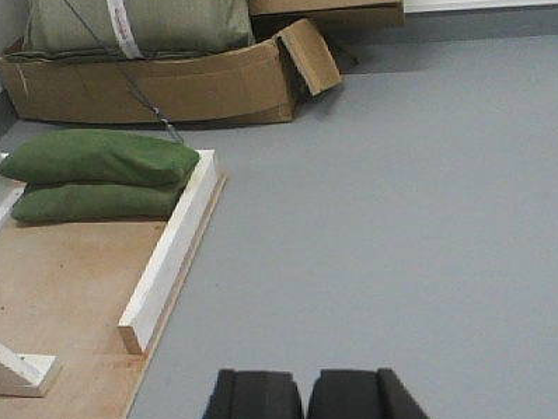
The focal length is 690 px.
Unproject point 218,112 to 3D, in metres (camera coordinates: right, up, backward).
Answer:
(-0.184, 0.293, -2.116)

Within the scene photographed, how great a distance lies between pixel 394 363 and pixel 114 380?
0.534 m

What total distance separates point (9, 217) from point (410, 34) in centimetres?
149.2

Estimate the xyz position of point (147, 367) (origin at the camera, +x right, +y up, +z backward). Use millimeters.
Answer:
(-257, -311, -1362)

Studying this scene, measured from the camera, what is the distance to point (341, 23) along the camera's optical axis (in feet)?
7.284

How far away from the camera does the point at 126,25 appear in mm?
1969

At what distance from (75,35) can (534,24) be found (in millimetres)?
1515

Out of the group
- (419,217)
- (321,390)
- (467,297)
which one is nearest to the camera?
(321,390)

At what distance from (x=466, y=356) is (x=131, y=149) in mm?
933

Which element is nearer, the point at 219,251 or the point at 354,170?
the point at 219,251

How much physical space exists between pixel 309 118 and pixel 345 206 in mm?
509

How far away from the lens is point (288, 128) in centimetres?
212.0

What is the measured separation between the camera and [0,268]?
1.680m

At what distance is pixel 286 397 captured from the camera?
13.2 cm

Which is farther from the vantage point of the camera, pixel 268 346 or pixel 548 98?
pixel 548 98

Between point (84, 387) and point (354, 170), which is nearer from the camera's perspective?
point (84, 387)

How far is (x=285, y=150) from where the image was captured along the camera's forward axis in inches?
79.17

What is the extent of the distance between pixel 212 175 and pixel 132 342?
23.38 inches

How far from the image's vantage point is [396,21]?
2220mm

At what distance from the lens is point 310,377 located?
3.992 ft

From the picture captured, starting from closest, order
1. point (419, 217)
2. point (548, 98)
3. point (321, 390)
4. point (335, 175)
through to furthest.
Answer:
point (321, 390) → point (419, 217) → point (335, 175) → point (548, 98)

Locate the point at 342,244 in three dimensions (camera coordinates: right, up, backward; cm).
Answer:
(14.8, -8.1, -160.5)

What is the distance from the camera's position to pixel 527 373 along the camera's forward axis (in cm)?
122.0
